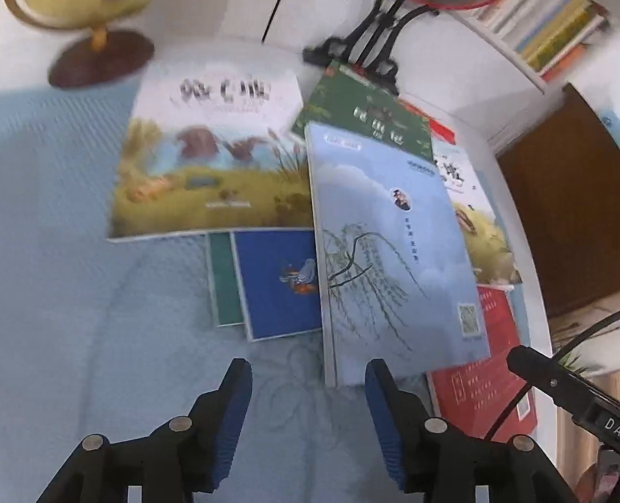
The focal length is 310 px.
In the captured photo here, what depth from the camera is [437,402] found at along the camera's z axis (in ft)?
0.69

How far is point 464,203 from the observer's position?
0.34m

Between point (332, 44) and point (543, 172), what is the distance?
1.476 ft

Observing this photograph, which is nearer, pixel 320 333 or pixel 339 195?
pixel 320 333

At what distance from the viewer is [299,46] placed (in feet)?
1.27

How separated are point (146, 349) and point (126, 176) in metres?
0.13

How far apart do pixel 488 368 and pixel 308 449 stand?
0.20 meters

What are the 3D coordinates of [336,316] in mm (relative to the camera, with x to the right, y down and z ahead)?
(18, 43, 198)

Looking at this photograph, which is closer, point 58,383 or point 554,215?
point 58,383

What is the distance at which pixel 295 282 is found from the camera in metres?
0.21

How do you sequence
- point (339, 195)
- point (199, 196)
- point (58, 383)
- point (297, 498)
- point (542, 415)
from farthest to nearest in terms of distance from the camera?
point (542, 415), point (339, 195), point (199, 196), point (297, 498), point (58, 383)

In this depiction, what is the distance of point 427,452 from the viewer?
0.209 feet

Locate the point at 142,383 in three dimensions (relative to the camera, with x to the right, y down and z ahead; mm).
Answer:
(-99, 75, 148)

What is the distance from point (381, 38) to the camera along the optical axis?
0.36 m

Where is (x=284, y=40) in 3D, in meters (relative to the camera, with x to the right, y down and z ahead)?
(-0.036, -0.318, 0.375)

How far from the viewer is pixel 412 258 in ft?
0.79

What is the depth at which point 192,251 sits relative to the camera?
0.20 metres

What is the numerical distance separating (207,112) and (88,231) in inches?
5.76

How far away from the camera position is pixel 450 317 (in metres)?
0.23

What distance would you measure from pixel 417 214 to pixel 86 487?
28.4 centimetres

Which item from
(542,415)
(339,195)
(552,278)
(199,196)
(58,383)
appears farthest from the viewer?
(552,278)

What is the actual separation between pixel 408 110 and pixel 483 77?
18.7cm

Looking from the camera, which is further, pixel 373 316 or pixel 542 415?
pixel 542 415
